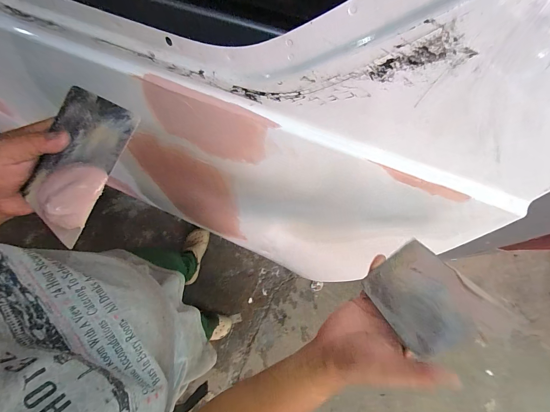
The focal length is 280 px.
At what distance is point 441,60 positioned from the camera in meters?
0.234

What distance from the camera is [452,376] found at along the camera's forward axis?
0.246 metres

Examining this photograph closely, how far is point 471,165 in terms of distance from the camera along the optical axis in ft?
0.965

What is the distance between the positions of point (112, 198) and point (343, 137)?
156.6 cm

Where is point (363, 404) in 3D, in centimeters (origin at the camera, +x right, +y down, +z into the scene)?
(40.0, 89.9, 126.9)

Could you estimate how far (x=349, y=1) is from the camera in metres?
0.234

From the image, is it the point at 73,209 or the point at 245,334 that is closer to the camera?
the point at 73,209

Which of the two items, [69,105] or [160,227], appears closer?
[69,105]

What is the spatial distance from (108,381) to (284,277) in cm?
118.7

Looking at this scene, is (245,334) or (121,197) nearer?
(245,334)

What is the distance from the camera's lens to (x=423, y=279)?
1.084 ft

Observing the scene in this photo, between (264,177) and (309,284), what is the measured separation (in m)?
1.092

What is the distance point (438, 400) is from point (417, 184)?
53.51 inches

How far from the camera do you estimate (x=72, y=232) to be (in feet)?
0.874

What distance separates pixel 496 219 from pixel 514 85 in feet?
0.547

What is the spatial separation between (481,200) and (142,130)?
508 mm

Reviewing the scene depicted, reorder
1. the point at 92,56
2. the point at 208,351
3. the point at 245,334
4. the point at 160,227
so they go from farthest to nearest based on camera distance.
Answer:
the point at 160,227 > the point at 245,334 > the point at 208,351 > the point at 92,56

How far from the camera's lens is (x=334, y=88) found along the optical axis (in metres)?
0.291

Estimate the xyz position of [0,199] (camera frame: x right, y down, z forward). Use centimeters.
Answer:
(-28.7, -0.6, 29.3)

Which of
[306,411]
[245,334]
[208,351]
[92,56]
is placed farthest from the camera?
[245,334]

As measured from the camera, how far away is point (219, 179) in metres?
0.524

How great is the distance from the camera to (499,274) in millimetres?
1459

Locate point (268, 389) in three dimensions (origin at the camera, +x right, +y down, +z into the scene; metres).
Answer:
(-0.008, 0.224, 0.343)
